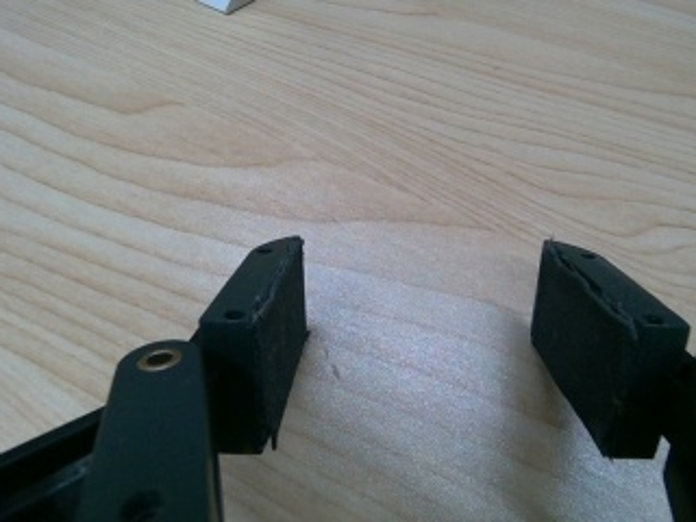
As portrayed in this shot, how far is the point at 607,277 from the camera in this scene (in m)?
0.07

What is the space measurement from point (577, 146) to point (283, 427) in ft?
0.38

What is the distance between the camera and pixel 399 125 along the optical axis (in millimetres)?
149

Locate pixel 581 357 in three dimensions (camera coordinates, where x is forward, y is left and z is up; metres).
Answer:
(0.073, -0.038, -0.016)

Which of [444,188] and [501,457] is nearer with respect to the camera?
[501,457]

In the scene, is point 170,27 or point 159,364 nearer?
point 159,364

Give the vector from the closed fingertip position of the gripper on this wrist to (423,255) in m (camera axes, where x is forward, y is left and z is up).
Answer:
(0.008, -0.002, 0.008)

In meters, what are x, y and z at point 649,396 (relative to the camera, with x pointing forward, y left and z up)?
(0.063, -0.042, -0.019)

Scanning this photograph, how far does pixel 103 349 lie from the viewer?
0.358 ft

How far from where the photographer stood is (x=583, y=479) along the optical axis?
0.286 feet

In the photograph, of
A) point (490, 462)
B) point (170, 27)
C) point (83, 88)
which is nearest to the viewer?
point (490, 462)

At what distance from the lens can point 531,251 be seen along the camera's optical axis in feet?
0.39

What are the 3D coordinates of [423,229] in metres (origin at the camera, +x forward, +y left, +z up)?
(0.124, -0.020, 0.008)

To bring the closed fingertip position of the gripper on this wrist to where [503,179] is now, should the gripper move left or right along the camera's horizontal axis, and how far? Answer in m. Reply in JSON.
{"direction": "right", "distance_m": 0.028}

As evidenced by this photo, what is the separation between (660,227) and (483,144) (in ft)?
0.18

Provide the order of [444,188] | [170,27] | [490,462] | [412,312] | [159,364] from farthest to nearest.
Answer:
[170,27], [444,188], [412,312], [490,462], [159,364]

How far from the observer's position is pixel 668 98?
0.15 meters

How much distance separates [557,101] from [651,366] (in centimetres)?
11.8

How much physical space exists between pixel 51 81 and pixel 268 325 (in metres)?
0.15

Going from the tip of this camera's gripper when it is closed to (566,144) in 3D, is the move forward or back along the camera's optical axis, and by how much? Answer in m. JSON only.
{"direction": "forward", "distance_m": 0.030}

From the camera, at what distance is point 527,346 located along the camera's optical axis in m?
0.10

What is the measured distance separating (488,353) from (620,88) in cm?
11.5

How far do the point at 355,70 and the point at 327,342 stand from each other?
10.5 centimetres

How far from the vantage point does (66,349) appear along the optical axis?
0.359 ft

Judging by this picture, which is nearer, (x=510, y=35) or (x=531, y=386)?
(x=531, y=386)

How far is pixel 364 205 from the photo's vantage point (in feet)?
0.43

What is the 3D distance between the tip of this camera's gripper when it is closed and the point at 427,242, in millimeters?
16
